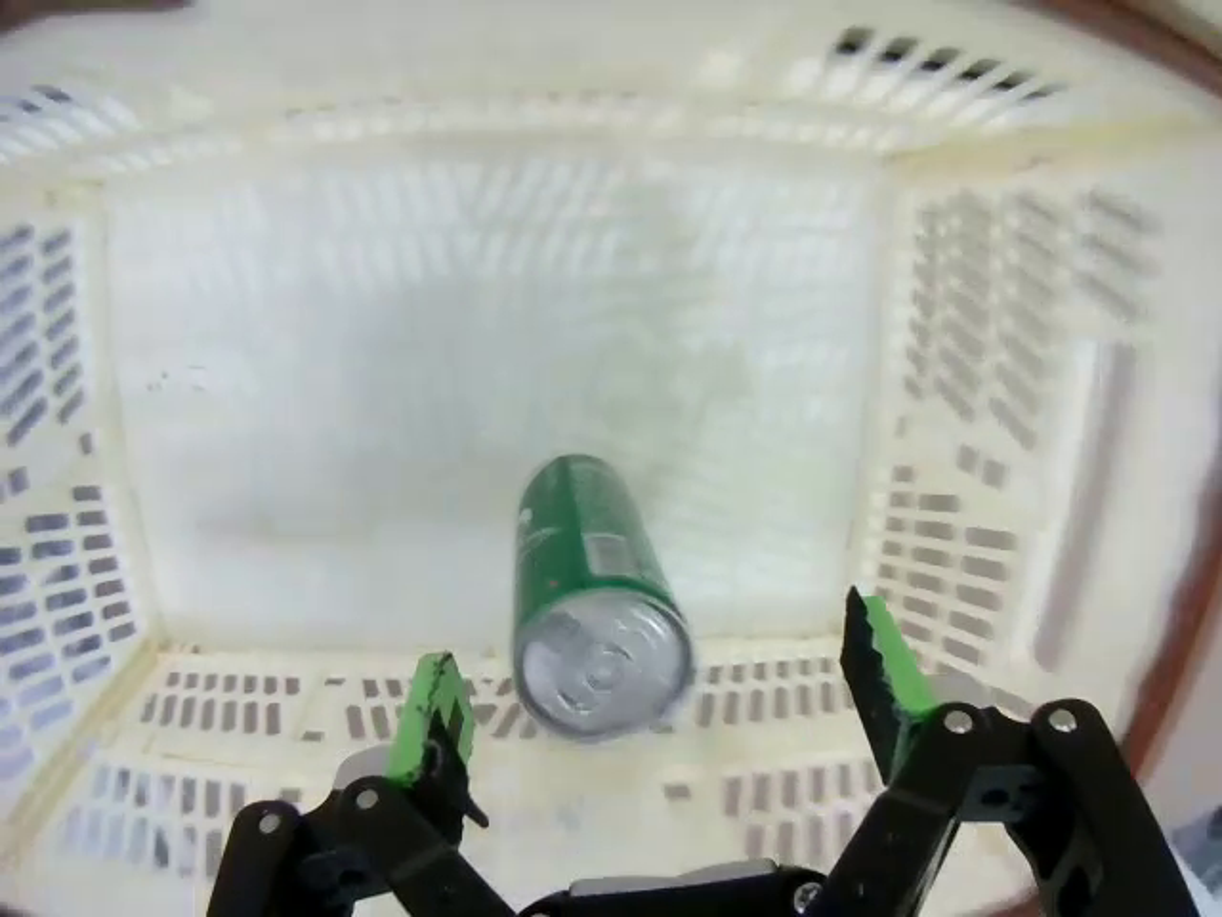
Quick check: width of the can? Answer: My estimate is 4.7 cm.
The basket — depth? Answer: Looks like 28.5 cm.
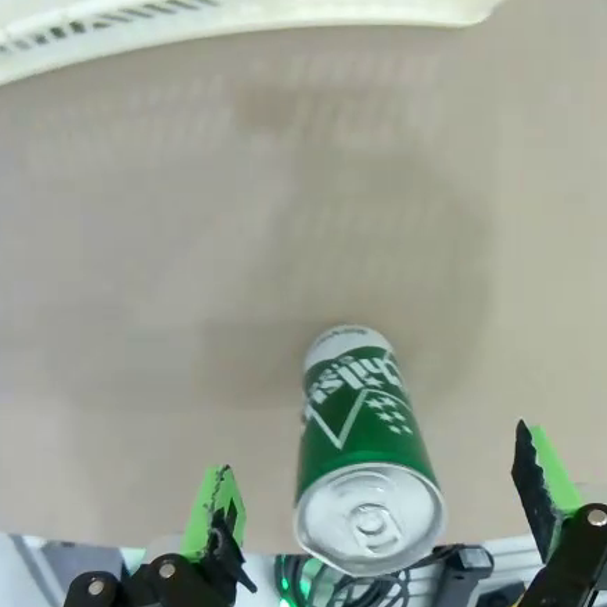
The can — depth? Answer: Looks like 16.4 cm.
